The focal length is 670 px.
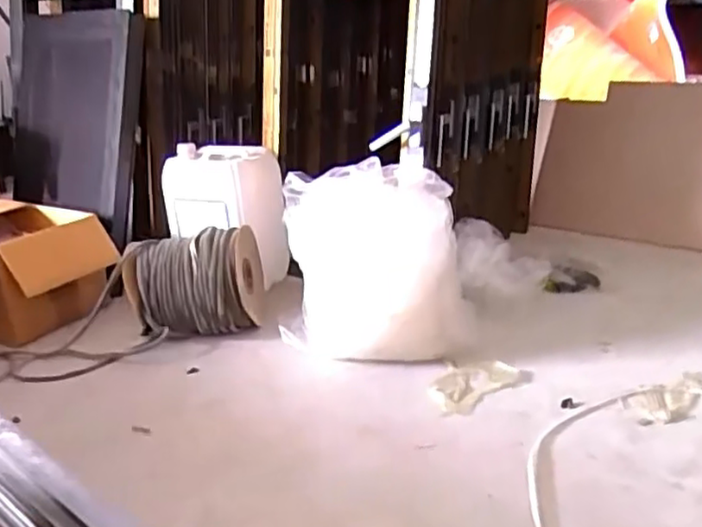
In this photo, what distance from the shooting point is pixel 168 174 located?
6.172 feet

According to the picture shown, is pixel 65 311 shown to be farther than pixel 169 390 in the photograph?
Yes

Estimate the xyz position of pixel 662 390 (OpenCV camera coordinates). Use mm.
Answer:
(624, 253, 1324)

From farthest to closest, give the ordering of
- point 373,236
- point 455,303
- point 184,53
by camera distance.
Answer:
1. point 184,53
2. point 373,236
3. point 455,303

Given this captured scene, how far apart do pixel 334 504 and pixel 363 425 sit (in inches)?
7.78

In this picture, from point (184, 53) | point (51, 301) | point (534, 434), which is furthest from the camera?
point (184, 53)

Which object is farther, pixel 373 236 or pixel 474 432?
pixel 373 236

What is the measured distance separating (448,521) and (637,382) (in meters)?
0.558

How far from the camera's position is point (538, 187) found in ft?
7.989

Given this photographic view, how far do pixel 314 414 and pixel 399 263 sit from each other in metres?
0.383

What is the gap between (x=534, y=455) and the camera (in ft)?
3.811

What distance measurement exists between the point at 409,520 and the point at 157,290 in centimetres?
89.4

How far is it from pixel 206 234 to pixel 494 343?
29.53 inches

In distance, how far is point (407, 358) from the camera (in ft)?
4.842

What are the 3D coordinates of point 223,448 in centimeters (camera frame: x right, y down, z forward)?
(-22.9, 33.3, 121.1)

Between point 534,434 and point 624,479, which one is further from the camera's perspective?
point 534,434

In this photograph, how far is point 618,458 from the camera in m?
1.136

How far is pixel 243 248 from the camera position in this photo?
1712mm

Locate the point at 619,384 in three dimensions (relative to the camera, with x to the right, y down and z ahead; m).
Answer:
(0.544, 0.246, 1.344)

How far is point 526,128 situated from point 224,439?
4.944 ft

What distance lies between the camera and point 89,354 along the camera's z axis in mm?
1645

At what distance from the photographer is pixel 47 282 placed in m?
1.785

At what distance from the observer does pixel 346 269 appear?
155.3cm
